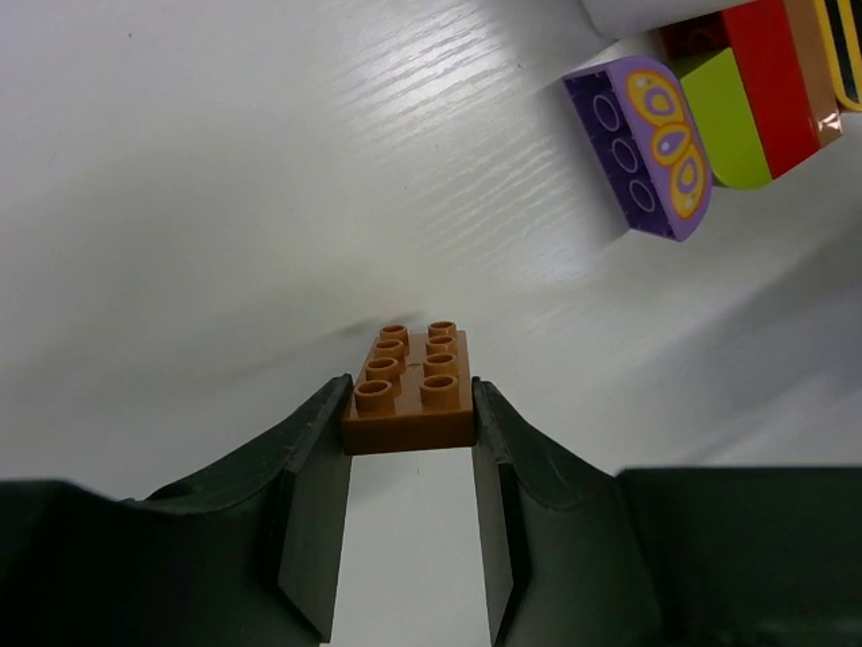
To turn away from the lime-green brick @ (x=727, y=121), should the wrist camera pan right or left?
=> left
If this photo were flipped vertically, which side would the red brick @ (x=768, y=69) be on, right or left?
=> right
